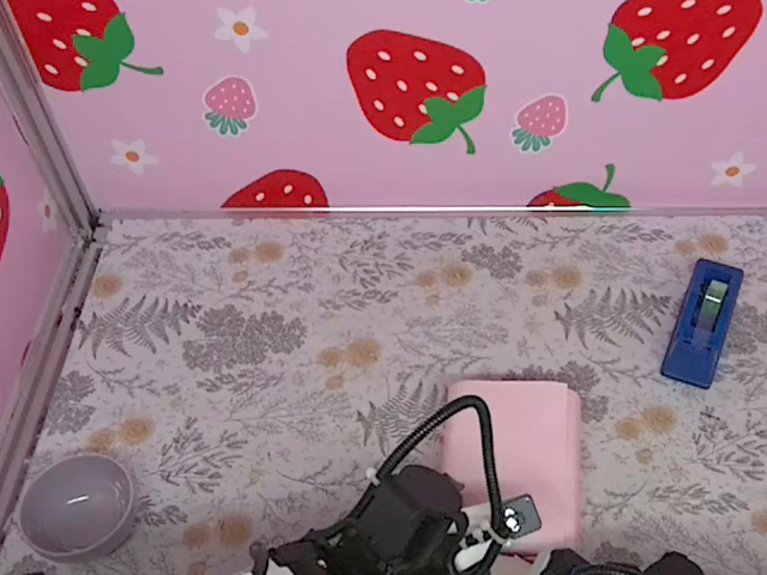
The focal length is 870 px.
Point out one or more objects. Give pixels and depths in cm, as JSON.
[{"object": "blue tape dispenser", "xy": [701, 326], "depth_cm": 104.8}, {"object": "grey round lid disc", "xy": [71, 507], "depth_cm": 93.4}]
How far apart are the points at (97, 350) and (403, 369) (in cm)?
38.3
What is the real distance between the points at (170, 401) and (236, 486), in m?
0.149
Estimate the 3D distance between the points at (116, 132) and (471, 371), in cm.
57.2
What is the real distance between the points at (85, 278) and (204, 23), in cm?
38.8
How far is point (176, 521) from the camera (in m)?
0.951
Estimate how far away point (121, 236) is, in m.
1.217
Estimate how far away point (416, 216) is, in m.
1.237
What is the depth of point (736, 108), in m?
1.148
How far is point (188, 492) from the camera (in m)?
0.969
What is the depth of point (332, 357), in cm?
109.0
